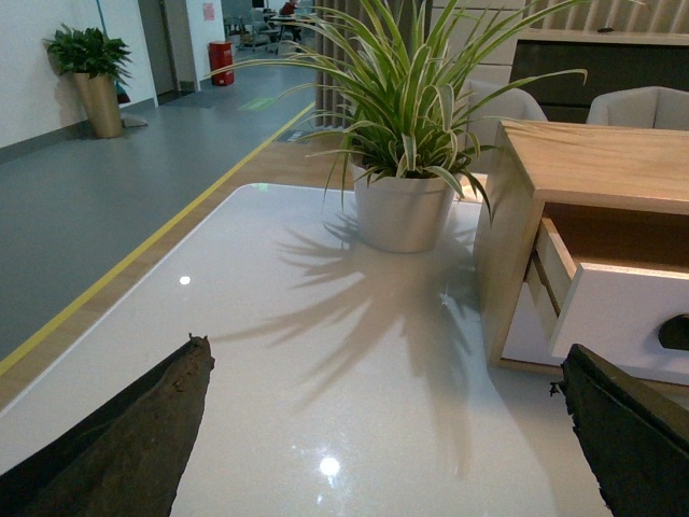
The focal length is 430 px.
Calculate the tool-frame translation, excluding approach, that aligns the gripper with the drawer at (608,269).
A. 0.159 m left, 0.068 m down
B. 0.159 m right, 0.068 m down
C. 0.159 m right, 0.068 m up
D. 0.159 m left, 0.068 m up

B

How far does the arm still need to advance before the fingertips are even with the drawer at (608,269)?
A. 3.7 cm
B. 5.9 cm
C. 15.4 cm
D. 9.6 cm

C

